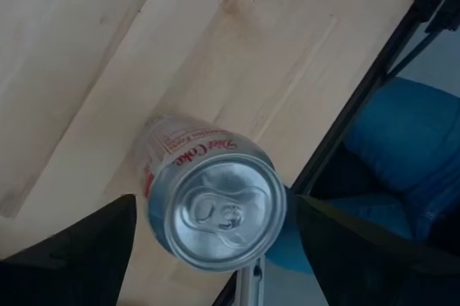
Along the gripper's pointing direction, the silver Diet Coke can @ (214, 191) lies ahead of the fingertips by 0.9 cm.
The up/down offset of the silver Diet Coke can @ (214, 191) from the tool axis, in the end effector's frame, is 0.3 cm up.
